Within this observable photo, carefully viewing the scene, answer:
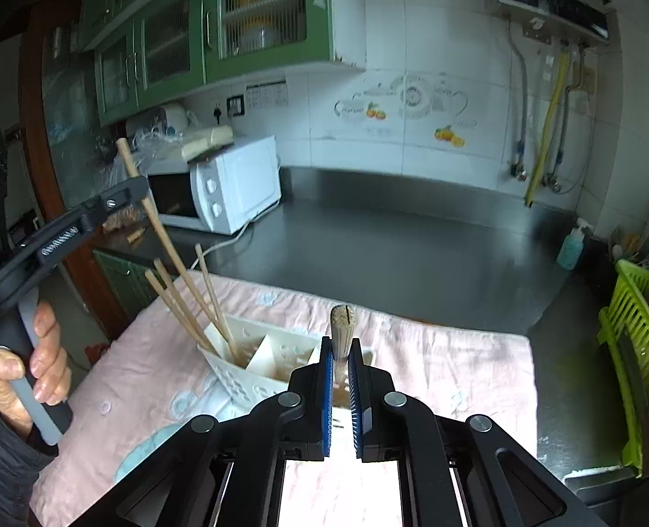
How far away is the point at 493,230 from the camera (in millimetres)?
808

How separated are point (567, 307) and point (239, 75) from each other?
3.319 feet

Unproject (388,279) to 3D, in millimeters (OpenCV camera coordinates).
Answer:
(143, 37, 617)

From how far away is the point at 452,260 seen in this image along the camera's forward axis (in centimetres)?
67.1

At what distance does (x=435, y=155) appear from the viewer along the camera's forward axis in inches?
31.79

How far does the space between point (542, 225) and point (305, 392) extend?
101.5 cm

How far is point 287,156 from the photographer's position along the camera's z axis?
1.003 metres

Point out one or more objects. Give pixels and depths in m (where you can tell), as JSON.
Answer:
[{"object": "microwave", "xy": [229, 185], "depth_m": 0.750}, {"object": "dish rack", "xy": [644, 375]}, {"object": "utensil holder", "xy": [265, 367], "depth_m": 0.321}, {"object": "cloth", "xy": [451, 367], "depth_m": 0.396}, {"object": "counter", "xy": [405, 249], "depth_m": 0.721}]

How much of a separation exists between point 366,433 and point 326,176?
3.220ft

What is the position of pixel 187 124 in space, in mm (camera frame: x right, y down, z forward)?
(-588, -594, 978)

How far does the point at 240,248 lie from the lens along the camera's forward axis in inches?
29.94

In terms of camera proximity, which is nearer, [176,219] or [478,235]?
[478,235]

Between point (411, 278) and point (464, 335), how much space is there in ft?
0.663

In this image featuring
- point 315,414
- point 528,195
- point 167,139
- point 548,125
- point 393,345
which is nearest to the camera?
point 315,414

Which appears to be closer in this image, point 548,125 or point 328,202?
point 548,125

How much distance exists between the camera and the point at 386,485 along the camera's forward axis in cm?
25.7

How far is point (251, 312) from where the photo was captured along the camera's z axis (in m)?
0.532

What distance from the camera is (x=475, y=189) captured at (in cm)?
79.8
